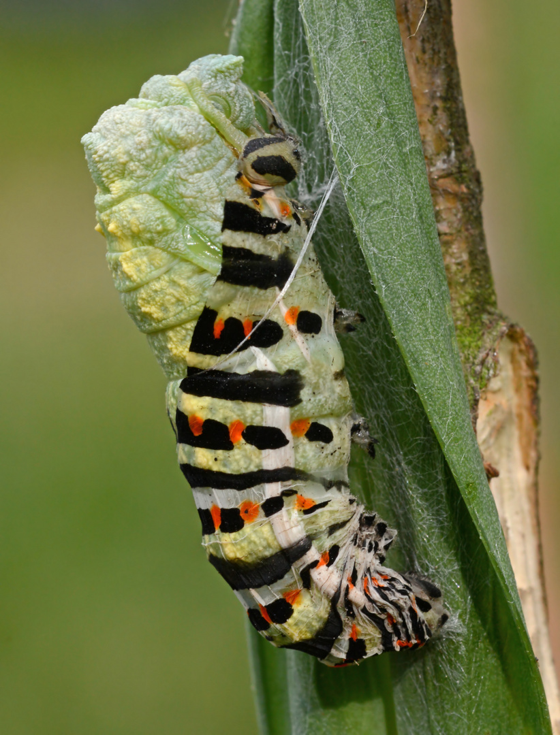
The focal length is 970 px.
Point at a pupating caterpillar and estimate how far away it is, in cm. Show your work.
Location: (250, 364)
Edges: (157, 77), (347, 659)
Size in pixels = √((347 - 157)² + (659 - 77)²) = 612 px
True size ≈ 3.2 cm
Distance = focal length × true size / size in pixels = 970 × 3.2 / 612 = 5.1 cm
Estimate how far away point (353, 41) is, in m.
0.04
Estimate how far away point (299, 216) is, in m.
0.05
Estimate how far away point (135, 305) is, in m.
0.05
